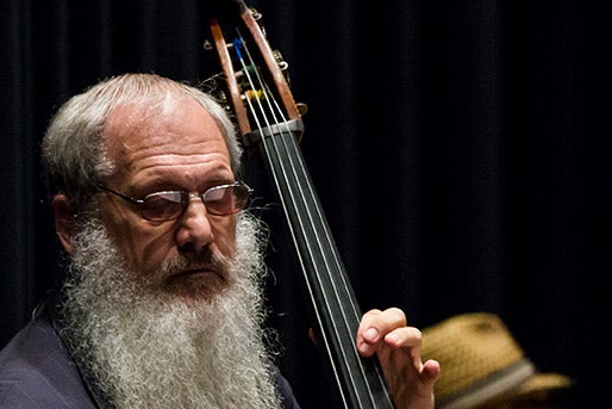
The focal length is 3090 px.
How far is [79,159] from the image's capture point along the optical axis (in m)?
4.19

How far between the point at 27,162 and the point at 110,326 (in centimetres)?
127

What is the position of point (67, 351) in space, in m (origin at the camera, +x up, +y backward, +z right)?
(-0.19, -4.01, -0.31)

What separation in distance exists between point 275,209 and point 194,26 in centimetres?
175

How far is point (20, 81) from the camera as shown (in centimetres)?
510

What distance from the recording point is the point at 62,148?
424 cm

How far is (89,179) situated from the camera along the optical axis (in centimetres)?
416

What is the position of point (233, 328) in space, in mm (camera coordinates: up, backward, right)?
(-170, -4241, -99)

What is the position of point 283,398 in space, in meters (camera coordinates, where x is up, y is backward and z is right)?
(-0.30, -4.70, -0.03)

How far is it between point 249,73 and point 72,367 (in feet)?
1.75

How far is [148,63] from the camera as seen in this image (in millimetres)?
5576

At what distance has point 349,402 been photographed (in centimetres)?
372

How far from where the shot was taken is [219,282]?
415cm

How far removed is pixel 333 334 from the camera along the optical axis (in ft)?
12.5

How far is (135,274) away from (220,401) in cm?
22

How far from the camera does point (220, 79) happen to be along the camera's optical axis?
177 inches
